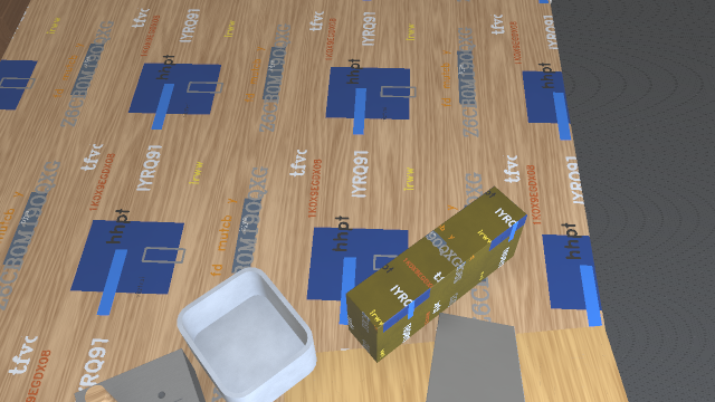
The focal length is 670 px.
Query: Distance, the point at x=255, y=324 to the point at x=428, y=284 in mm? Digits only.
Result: 246
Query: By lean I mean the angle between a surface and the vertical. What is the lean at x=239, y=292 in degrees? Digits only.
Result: 0
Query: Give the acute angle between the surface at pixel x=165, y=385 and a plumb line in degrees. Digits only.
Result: 88
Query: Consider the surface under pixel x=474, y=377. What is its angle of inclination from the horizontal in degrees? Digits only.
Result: 43
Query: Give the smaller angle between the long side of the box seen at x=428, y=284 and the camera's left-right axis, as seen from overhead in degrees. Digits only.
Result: 39
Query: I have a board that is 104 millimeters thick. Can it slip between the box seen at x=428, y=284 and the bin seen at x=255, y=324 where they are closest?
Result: no
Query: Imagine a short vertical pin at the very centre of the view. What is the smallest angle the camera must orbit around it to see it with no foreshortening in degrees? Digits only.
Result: 55
